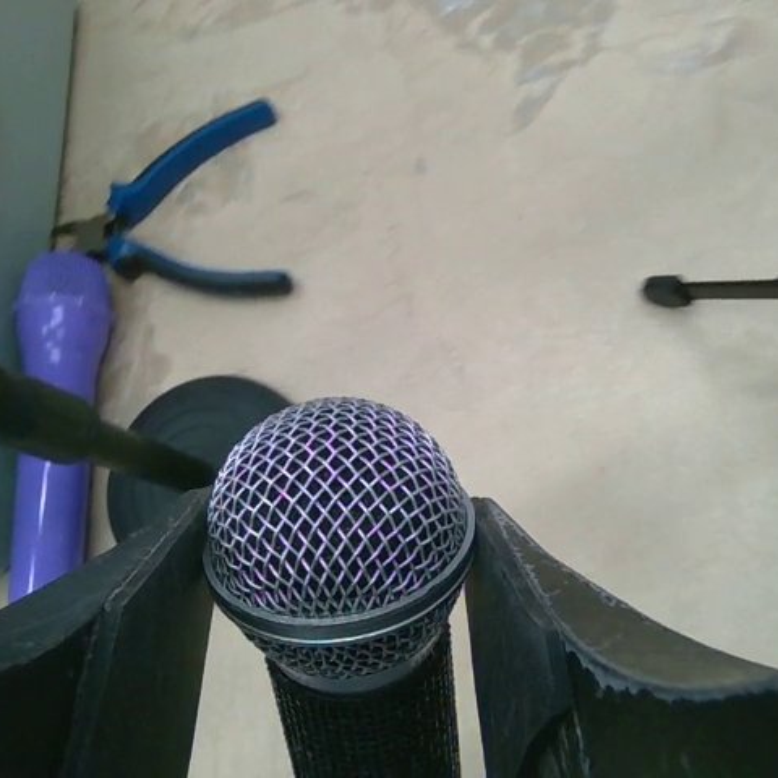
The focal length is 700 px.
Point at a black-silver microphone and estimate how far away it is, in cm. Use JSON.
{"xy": [341, 511], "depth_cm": 12.0}
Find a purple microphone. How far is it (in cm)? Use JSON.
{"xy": [52, 516], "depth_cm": 33.3}
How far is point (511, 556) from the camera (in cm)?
10.5
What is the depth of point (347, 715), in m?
0.136
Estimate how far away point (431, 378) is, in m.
0.336
